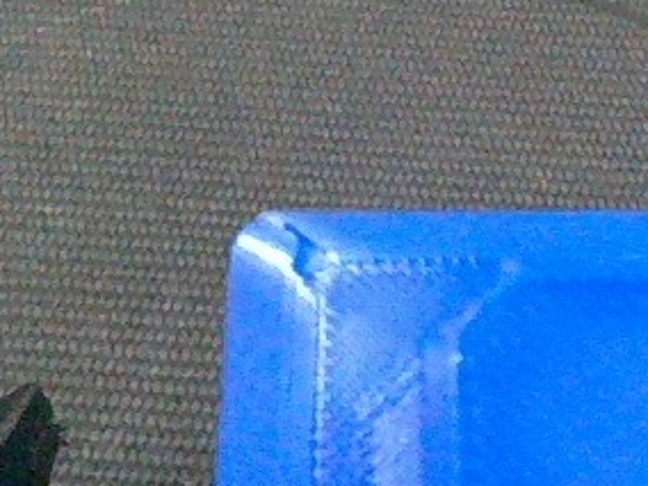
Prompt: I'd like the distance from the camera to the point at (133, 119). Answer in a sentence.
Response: Measured from the camera, the point at (133, 119) is 15 centimeters away.

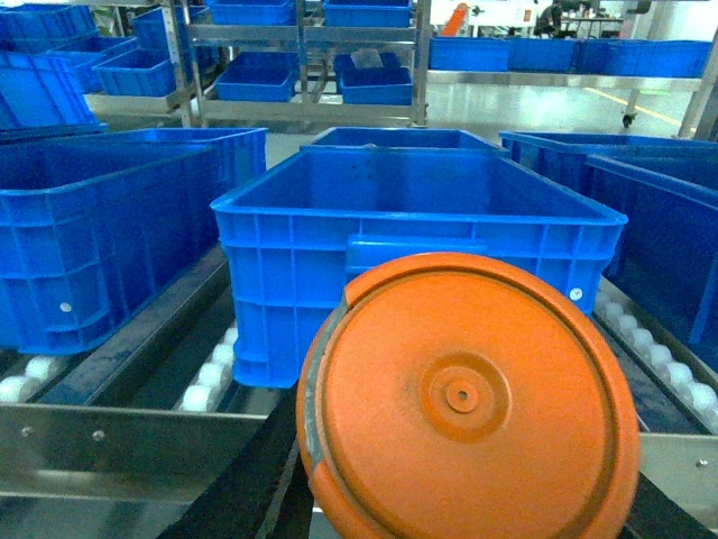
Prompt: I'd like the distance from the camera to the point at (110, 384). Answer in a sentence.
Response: Measured from the camera, the point at (110, 384) is 38 centimeters away.

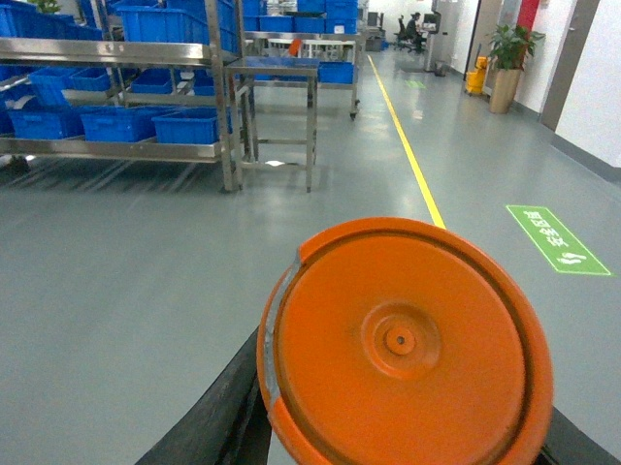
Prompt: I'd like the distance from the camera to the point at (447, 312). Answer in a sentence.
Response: Measured from the camera, the point at (447, 312) is 7 centimeters away.

